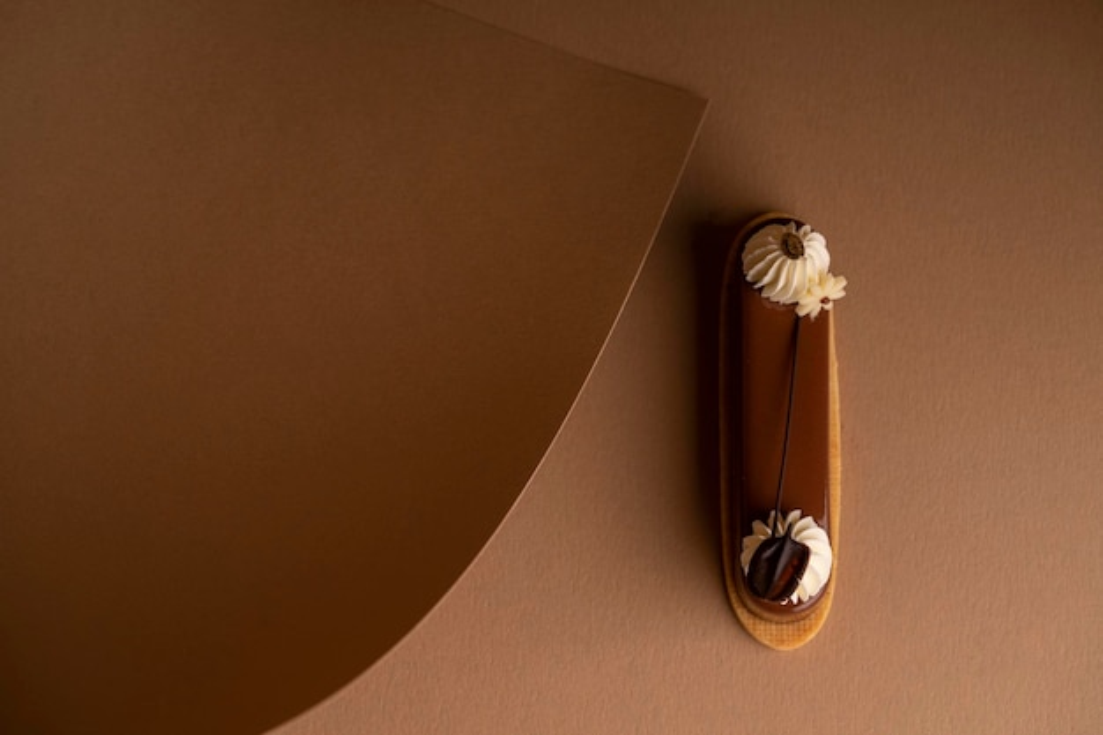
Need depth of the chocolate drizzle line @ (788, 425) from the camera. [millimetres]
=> 493
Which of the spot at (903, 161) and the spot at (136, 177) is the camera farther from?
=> spot at (903, 161)
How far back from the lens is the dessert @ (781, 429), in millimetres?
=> 494
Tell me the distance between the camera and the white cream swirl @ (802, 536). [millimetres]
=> 486
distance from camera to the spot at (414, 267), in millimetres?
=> 457
